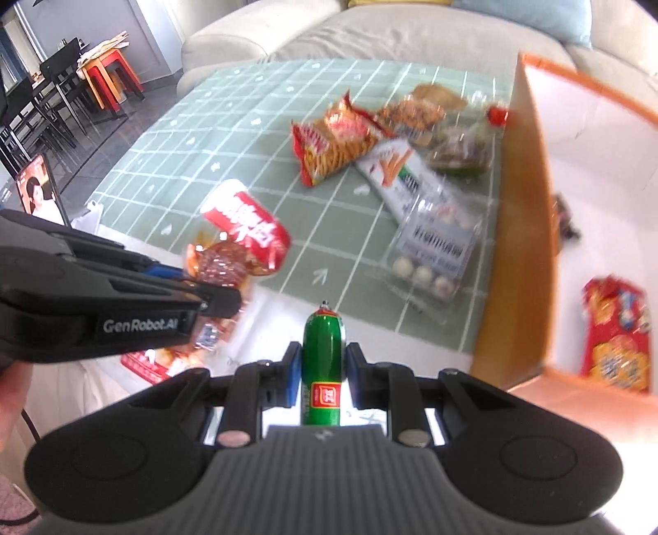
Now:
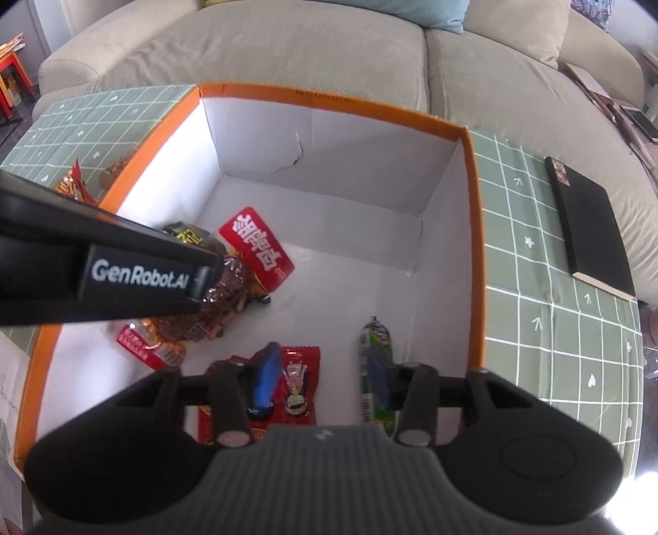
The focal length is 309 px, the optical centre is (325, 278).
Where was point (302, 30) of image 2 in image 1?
[480, 34]
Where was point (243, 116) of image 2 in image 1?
[549, 88]
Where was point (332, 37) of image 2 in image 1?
[509, 44]
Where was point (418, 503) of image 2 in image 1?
on the gripper
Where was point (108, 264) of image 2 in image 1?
on the gripper
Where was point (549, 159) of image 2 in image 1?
out of view
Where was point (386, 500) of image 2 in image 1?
on the gripper
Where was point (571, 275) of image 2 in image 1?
out of view
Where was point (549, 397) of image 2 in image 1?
out of view
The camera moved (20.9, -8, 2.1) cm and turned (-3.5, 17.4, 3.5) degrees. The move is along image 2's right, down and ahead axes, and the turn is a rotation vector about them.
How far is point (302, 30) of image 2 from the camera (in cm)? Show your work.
Same point in image 1: (480, 34)
Lens distortion: too large to triangulate
Depth by eye ~ 47.9 cm
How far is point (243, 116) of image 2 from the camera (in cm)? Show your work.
Same point in image 1: (549, 88)
Lens distortion: too large to triangulate
Depth by eye ~ 22.2 cm
